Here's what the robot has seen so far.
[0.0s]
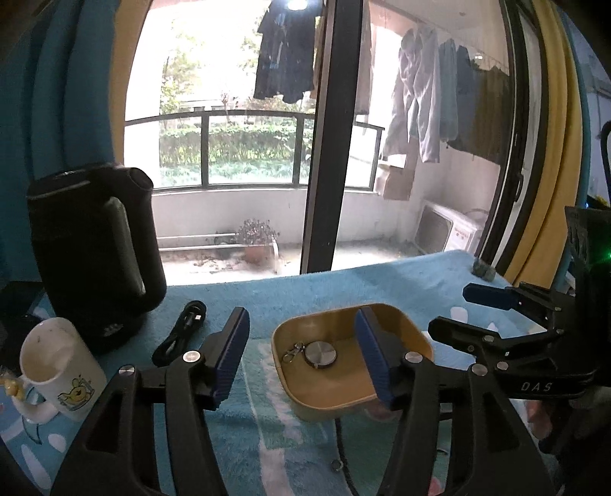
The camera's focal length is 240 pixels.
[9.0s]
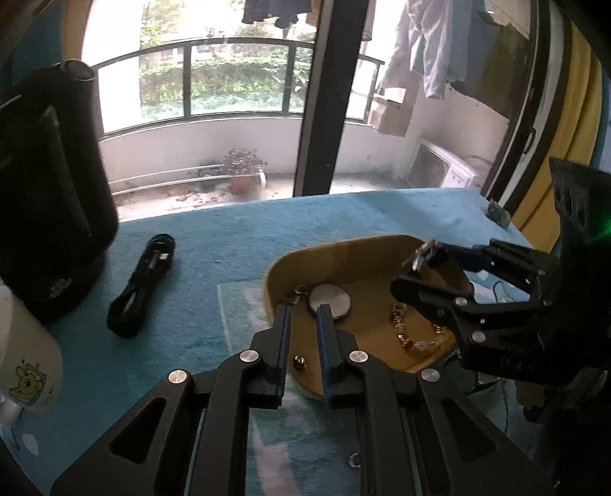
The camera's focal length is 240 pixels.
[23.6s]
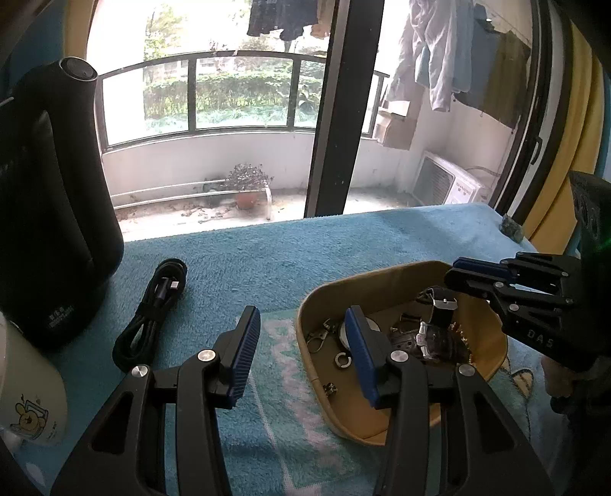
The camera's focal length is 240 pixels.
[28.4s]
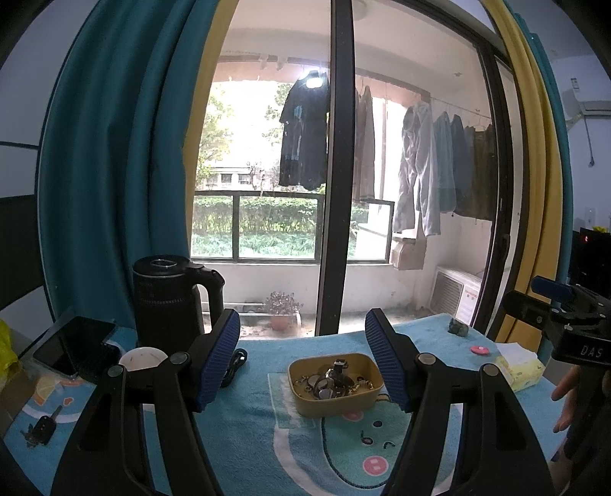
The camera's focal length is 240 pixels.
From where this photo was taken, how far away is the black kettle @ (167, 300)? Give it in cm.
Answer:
34.8 cm
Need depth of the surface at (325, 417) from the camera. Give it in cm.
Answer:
31.2 cm
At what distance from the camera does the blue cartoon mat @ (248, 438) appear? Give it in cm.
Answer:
25.7 cm
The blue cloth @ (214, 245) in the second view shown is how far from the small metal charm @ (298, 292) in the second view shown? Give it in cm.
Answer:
11.2 cm
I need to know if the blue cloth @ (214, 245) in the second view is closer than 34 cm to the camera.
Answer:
yes
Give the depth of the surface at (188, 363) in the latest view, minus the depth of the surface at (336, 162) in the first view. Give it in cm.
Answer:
-37.2 cm
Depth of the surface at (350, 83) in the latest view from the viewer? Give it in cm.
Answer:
54.5 cm
